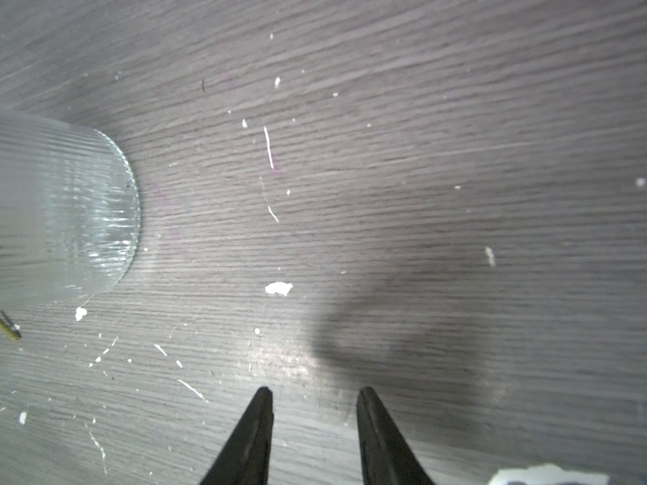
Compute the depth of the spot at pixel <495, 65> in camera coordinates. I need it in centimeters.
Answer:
8.8 centimeters
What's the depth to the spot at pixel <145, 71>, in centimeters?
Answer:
13.4 centimeters
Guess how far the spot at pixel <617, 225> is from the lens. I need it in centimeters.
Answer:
8.1 centimeters
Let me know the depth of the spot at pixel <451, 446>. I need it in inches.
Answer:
3.9 inches
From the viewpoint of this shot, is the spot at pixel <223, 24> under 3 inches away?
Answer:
No
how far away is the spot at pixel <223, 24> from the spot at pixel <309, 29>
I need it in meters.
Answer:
0.041 meters
